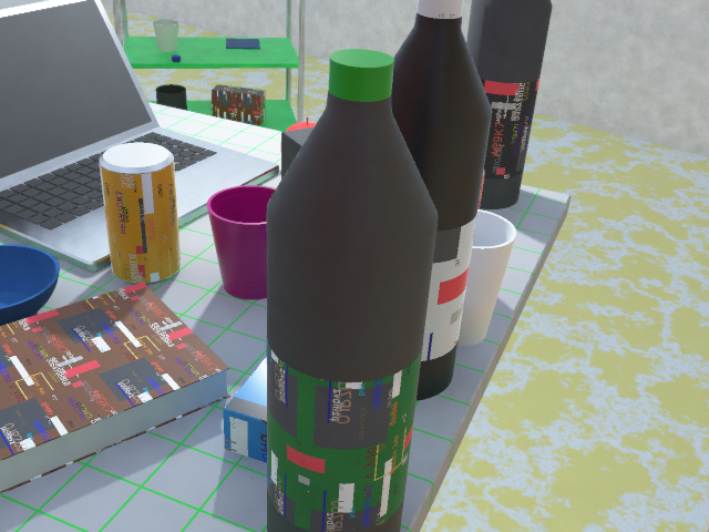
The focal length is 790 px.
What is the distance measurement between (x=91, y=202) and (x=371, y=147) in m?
0.591

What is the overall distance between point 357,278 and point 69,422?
0.286 meters

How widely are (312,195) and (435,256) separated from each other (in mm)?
213

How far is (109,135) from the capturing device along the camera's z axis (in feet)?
3.349

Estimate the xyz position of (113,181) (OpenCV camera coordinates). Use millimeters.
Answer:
(-214, -75, 708)

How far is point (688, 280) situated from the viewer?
2.652 metres

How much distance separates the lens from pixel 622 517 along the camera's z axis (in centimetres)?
174.1

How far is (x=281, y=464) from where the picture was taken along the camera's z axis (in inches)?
18.05

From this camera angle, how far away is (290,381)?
1.384 feet

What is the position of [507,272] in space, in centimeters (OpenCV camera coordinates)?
(16.0, 0.6, 82.3)

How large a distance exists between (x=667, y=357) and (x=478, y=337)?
1762 mm

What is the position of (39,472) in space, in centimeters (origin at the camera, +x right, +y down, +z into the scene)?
(-21.6, 14.2, 54.7)

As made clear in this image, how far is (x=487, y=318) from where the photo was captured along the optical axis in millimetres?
699

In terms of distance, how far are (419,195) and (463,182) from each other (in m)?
0.168

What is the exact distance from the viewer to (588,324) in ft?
7.853

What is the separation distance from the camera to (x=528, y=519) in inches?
67.82

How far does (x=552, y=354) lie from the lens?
7.387ft
